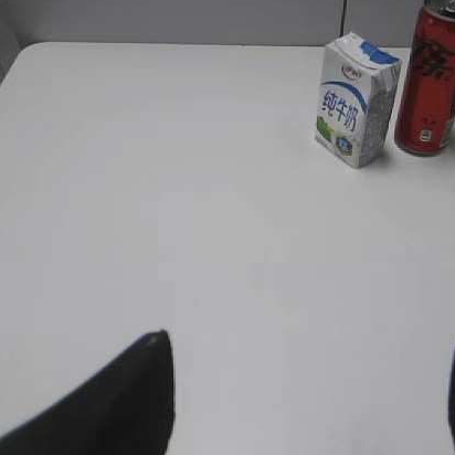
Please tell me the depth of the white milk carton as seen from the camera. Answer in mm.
around 452 millimeters
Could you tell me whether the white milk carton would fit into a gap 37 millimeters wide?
no
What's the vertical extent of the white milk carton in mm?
around 108 millimeters
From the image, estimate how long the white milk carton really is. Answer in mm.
around 109 millimeters
